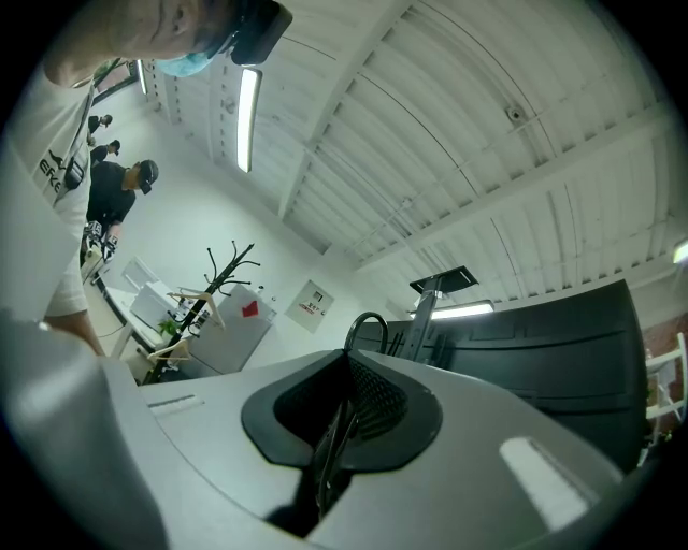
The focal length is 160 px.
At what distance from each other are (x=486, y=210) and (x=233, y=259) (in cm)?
191.6

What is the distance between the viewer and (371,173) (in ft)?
4.678

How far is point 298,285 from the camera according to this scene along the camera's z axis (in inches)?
88.14

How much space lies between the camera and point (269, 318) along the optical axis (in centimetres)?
153.8

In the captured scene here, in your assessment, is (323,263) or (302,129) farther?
(323,263)

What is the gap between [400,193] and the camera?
1.453 m

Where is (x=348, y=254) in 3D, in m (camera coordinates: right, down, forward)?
(0.052, -0.312, 2.686)

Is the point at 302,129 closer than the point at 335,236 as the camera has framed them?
Yes

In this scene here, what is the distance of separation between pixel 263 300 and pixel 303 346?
0.814 m

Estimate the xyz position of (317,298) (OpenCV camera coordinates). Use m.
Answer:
(-0.395, 0.360, 2.227)

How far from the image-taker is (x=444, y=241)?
159.3cm

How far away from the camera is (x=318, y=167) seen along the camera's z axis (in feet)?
5.334

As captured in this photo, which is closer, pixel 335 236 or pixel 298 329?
pixel 298 329

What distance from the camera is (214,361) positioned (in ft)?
3.783

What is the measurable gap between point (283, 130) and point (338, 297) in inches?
86.53

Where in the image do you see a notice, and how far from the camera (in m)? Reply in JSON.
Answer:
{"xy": [310, 306], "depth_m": 2.139}

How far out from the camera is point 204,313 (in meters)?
1.561

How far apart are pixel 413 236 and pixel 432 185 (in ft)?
1.995
